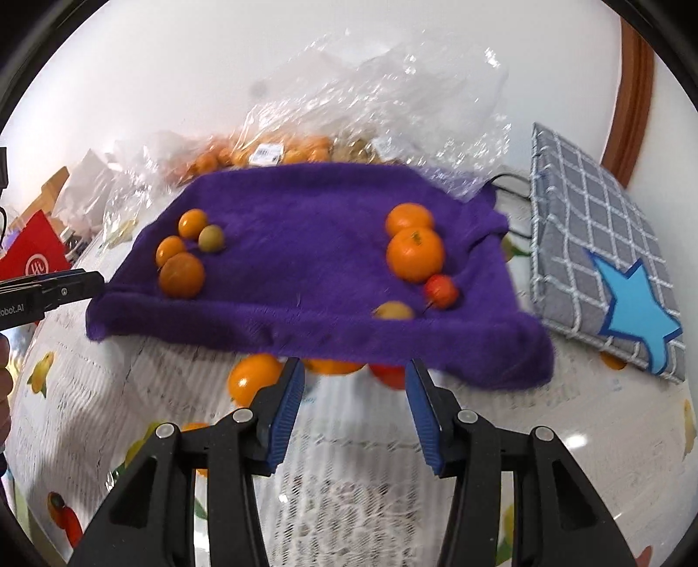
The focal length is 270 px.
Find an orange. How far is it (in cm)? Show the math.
Location: (415, 254)
Opposite edges: (401, 231), (429, 276)
Size in pixels = sqrt((429 - 401)^2 + (276 - 231)^2) = 53 px
Physical size ≈ 3.8 cm
Distance from the camera = focal length * physical size / size in pixels = 270 * 3.8 / 53 = 19.4 cm
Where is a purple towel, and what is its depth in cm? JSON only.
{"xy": [301, 274], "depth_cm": 21.0}
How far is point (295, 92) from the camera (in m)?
0.324
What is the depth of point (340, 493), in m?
0.116
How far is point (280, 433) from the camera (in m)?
0.077
